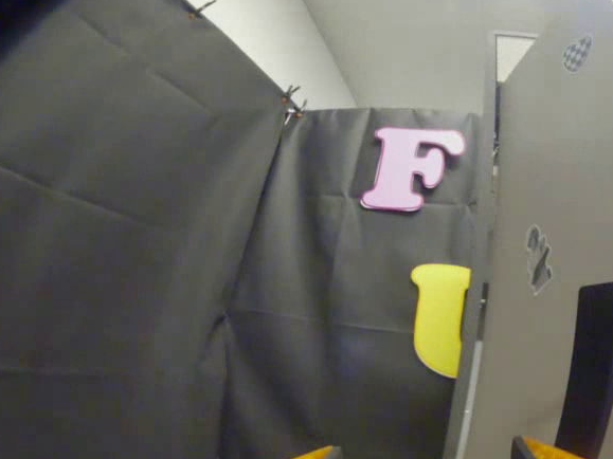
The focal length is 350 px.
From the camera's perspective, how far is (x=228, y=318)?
106.0 centimetres

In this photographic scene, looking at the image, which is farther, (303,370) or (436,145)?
(436,145)

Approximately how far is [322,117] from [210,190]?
0.632 m

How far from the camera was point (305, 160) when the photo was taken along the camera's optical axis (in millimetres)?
1297

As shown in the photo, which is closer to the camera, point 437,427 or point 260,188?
point 437,427

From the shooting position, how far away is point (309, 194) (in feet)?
3.995

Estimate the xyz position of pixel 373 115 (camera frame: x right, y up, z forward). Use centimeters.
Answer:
(24.1, 54.3, 133.0)

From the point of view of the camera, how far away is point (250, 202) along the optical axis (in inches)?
47.59

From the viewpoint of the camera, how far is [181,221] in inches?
37.03

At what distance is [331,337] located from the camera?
0.956 metres

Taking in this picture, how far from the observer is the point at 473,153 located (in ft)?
3.598

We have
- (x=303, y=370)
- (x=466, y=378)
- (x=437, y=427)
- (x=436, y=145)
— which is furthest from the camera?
(x=436, y=145)

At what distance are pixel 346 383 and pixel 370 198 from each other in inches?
26.98

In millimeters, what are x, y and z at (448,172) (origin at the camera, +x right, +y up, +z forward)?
(479, 238, 1096)

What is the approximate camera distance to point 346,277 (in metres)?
1.034

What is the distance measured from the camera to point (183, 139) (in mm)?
952

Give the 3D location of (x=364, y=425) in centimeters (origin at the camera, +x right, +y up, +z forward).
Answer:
(12.5, -63.0, 80.7)

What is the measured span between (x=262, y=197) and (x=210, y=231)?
0.933 ft

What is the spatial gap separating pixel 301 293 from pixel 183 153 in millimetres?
611

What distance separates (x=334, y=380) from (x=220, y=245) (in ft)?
1.902

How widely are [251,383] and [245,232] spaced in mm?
560

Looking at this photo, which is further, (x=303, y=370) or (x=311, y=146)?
(x=311, y=146)

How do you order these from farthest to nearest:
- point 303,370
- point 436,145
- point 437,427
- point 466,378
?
point 436,145 > point 303,370 > point 437,427 > point 466,378
